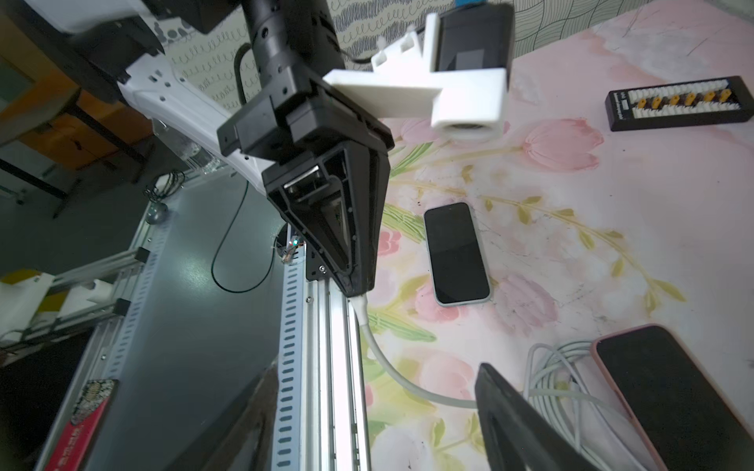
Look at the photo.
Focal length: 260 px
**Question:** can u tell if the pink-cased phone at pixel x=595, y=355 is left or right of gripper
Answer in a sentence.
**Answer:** Compared with the jaws, the pink-cased phone at pixel x=595, y=355 is off to the right.

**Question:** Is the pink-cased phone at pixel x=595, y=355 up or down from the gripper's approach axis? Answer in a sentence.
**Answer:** In gripper coordinates, pointing straight at the pink-cased phone at pixel x=595, y=355 requires the gripper to move down.

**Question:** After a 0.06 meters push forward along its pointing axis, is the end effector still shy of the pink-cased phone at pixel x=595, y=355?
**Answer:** Yes

